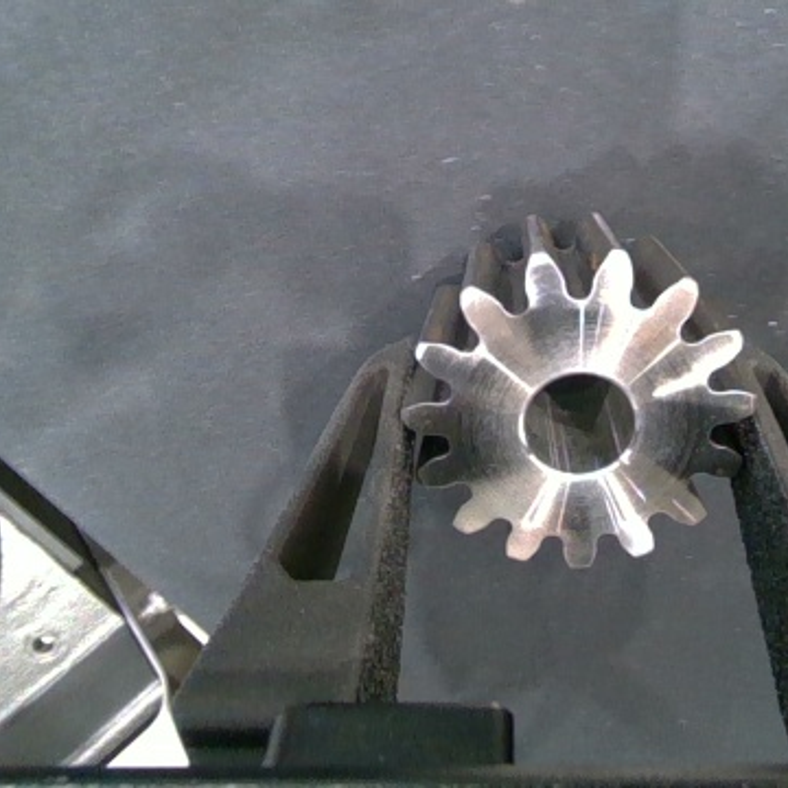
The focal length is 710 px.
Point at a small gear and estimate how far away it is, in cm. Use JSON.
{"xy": [592, 349], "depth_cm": 9.6}
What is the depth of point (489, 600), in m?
0.168
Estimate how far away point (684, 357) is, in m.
0.097
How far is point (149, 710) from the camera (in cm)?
26.5
